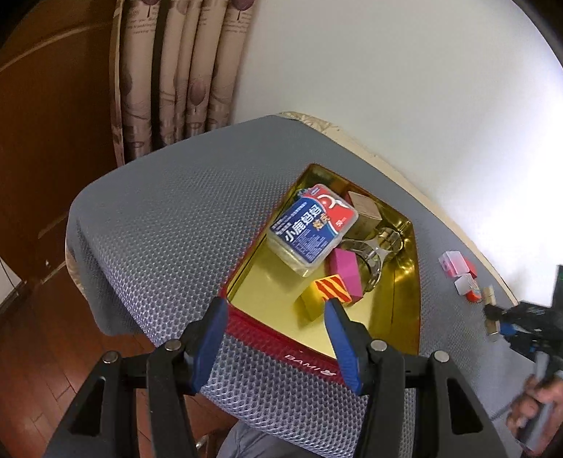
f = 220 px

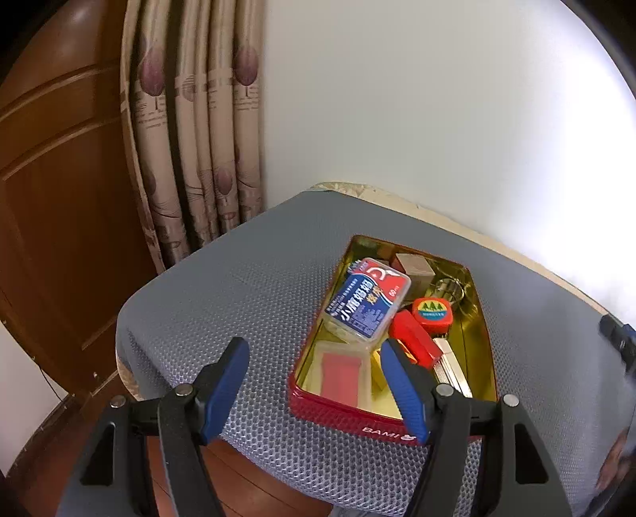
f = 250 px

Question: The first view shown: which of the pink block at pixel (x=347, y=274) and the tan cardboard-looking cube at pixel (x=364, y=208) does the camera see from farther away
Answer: The tan cardboard-looking cube, by depth.

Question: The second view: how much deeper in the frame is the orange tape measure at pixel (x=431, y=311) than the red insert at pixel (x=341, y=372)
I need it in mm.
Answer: My estimate is 37 mm.

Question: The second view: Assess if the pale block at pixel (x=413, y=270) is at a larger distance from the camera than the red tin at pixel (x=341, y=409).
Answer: Yes

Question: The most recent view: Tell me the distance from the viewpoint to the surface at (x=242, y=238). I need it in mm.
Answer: Around 388 mm.

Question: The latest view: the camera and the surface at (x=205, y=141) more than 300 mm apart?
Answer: Yes

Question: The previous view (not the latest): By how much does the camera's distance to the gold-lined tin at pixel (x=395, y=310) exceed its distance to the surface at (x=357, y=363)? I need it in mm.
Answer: 153 mm, approximately.

